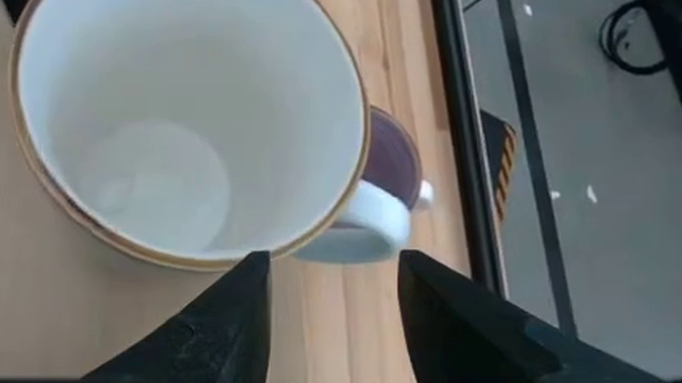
**How much distance separates the camera from the spot at pixel (93,266)?
[1] 122 mm [2] 215 mm**
2

**How much distance separates the camera from the spot at pixel (23,359)?
[1] 406 mm [2] 1772 mm [3] 848 mm [4] 194 mm**
4

**How much distance separates the camera from the spot at pixel (480,291)?
[1] 87 mm [2] 40 mm**
1

**How much distance separates the camera from the spot at pixel (301,288)?
[1] 659 mm [2] 1055 mm [3] 1687 mm [4] 412 mm**
4

